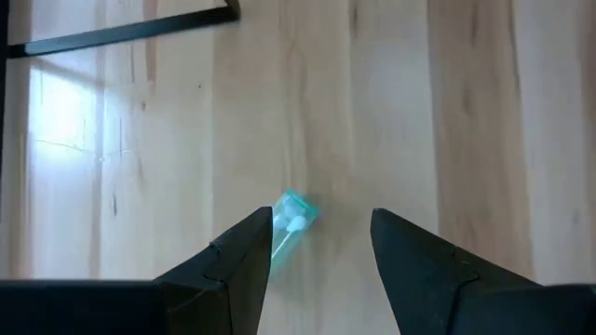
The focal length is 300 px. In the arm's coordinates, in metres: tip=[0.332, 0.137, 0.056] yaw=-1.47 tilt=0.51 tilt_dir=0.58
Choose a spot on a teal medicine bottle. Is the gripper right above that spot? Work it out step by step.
Teal medicine bottle: at (293, 216)
Spot straight below the gripper: (347, 214)
Gap right in the picture ~ -0.029 m
Gap up in the picture ~ -0.001 m
Picture right, in the arm's axes = (cos(yaw), sin(yaw)) = (cos(-1.47), sin(-1.47)) = (0.101, -0.995)
Picture up, in the arm's axes = (-sin(yaw), cos(yaw)) = (0.995, 0.101)
Move = gap right * picture right + gap up * picture up = -0.029 * (0.101, -0.995) + (-0.001) * (0.995, 0.101) = (-0.004, 0.029) m
Target = tip + move = (0.332, 0.137) + (-0.004, 0.029) = (0.328, 0.166) m
Length of the move = sqrt((-0.004)**2 + 0.029**2) = 0.029 m
Lined up (within 0.02 m)? 0.029 >= 0.02, so no
